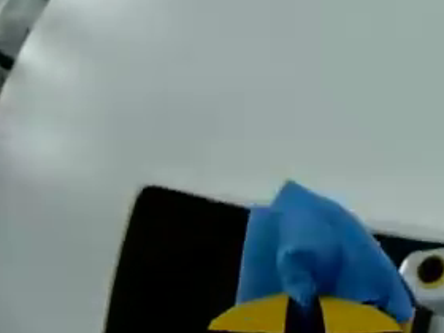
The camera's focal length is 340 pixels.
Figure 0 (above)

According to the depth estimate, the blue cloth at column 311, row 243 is 11.5 centimeters from the camera.
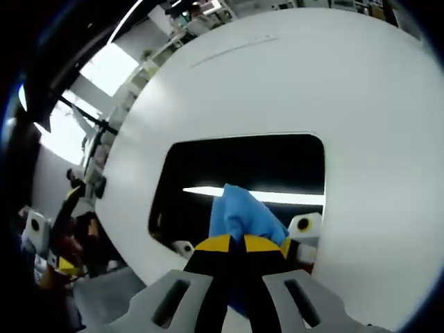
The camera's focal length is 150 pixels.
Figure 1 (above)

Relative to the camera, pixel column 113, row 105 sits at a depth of 304.8 centimeters.
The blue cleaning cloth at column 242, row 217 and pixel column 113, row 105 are 498.1 centimeters apart.
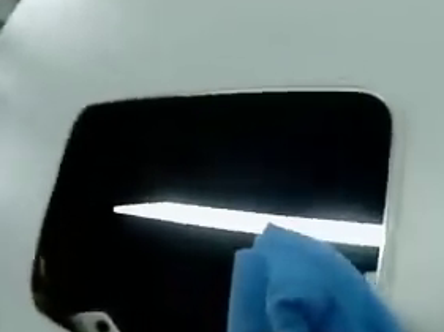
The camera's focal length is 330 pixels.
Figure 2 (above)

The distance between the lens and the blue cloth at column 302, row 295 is 11.0 centimeters.
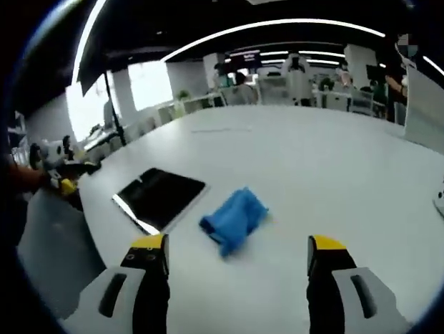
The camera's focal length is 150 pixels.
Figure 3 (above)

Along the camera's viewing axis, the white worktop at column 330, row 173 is 26.2 centimeters out.
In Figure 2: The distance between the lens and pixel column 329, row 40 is 17.4 centimeters.
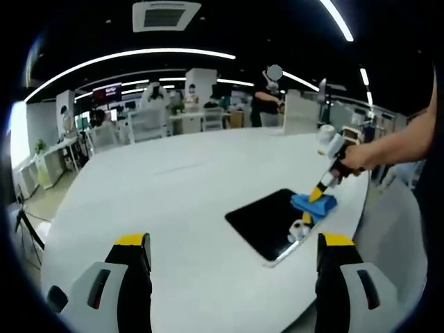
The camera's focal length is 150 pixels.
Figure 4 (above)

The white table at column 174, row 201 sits 37.9 centimeters from the camera.
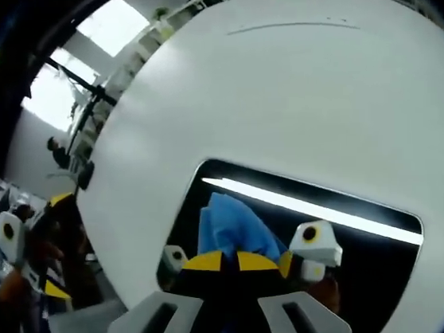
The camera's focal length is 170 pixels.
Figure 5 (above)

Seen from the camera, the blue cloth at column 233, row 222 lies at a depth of 11.7 centimeters.
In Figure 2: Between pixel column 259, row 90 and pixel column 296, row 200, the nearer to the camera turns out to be pixel column 296, row 200.
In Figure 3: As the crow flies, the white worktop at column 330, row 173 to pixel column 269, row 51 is 585.9 centimeters.
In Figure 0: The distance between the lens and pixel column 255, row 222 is 13.4 centimeters.
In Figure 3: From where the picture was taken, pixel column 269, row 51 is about 409.7 centimeters away.
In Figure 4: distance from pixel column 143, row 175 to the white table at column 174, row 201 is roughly 23.3 centimeters
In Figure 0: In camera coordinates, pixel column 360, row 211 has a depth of 13.4 centimeters.
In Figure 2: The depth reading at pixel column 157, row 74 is 23.0 centimeters.
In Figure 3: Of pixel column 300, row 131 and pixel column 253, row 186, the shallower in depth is pixel column 253, row 186.
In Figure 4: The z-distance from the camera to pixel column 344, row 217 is 30.6 centimeters.
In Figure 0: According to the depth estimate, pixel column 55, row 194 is 28.8 centimeters from the camera.
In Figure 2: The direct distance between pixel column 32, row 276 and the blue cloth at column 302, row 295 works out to 21.3 centimeters.
